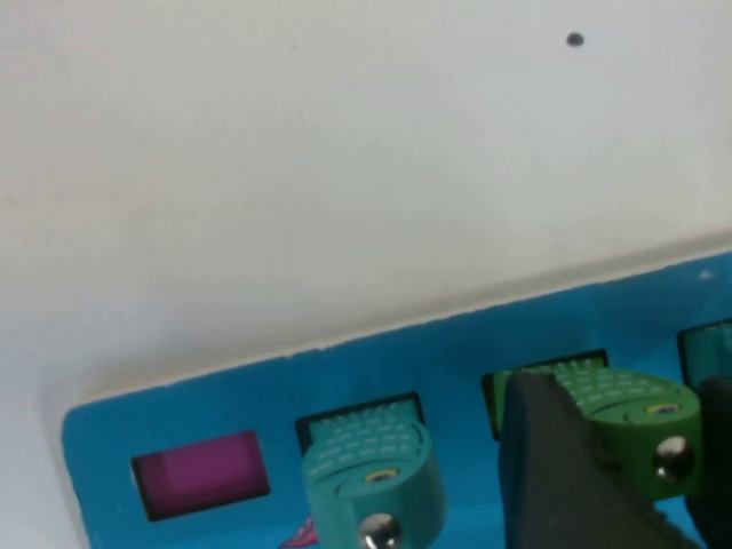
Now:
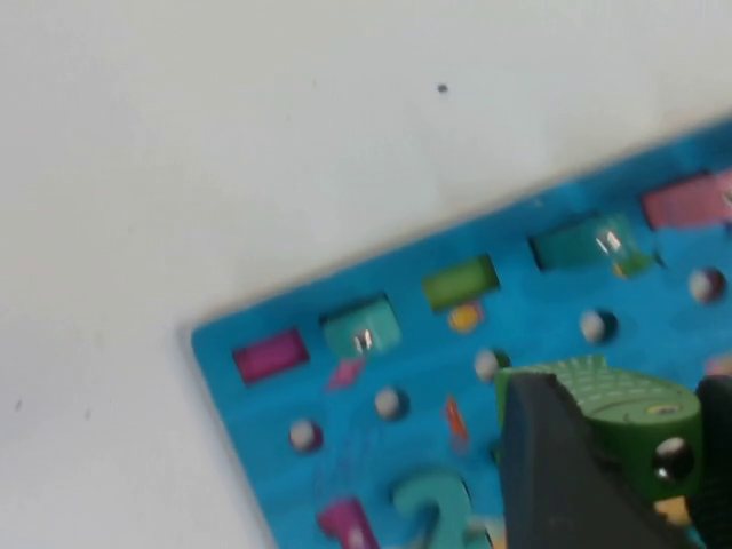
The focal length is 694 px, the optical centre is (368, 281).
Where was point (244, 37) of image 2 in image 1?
out of view
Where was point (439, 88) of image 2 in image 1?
[563, 44]
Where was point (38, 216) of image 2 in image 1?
out of view
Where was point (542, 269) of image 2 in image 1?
hidden
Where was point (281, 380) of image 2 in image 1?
[215, 513]
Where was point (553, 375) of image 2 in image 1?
on the gripper
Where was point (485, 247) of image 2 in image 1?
[604, 340]
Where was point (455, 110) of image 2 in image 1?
[585, 88]
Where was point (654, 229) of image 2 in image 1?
out of view
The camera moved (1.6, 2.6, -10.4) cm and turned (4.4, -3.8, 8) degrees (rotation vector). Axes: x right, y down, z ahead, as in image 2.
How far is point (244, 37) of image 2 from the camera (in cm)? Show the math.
Same point in image 1: out of view, so can't triangulate
Estimated depth ≈ 24.3 cm
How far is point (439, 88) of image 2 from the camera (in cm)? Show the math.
Same point in image 1: (563, 44)
Lens distortion: small
Without the rotation = (563, 44) rotated by (-4.4, 3.8, -8) degrees = (577, 70)
Disparity in x = 577 - 439 = 138 px
Pixels from centre = 577 - 368 = 209 px
Depth = (focal length × move right - pixels from centre × move ahead) / disparity = (694 × 1.6 - 209 × (-10.4)) / 138 = (1110.4 - (-2173.6)) / 138 = 3284 / 138 = 23.8 cm
